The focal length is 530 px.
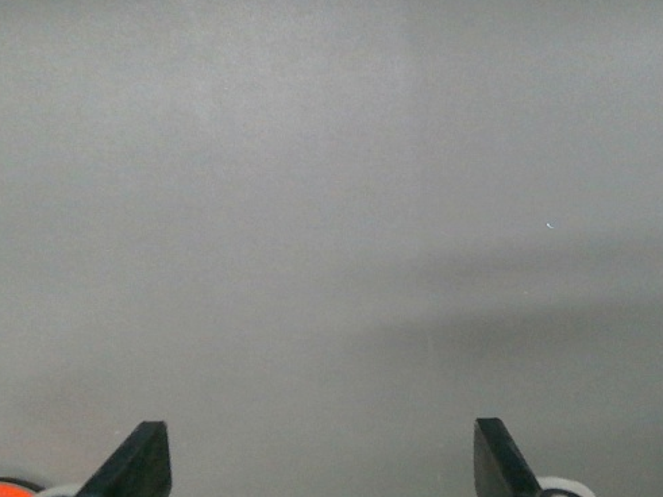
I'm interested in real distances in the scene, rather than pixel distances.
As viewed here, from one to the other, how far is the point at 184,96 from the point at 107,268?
205mm

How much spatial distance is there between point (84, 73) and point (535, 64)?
1.511 feet

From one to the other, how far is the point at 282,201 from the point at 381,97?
0.149 m

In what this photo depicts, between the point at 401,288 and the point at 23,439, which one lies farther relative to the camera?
the point at 23,439

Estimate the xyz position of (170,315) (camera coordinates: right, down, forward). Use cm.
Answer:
(-17.8, 7.5, 59.0)

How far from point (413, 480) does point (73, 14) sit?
0.627 m

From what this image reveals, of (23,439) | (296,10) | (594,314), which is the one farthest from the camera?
(23,439)

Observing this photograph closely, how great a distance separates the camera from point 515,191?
0.544 metres

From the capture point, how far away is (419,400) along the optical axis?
0.592 meters

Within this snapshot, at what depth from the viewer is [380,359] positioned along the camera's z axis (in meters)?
0.586

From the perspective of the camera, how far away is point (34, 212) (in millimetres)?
578

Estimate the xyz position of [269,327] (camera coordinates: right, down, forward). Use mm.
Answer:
(-69, 88, 586)

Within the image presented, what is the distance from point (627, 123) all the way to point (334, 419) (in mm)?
452

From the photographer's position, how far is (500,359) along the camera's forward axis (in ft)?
1.897

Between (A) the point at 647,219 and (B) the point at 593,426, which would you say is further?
(B) the point at 593,426

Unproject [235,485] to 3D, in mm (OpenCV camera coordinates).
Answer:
(-114, 283, 625)

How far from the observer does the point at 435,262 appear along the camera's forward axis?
0.563 m

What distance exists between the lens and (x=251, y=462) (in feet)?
2.028

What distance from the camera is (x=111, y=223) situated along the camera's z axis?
1.886 ft

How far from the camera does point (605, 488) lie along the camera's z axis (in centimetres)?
60.0

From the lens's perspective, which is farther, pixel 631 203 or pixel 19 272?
pixel 19 272

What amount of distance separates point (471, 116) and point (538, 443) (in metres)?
0.381

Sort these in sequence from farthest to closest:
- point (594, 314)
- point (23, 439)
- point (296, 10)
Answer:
1. point (23, 439)
2. point (594, 314)
3. point (296, 10)
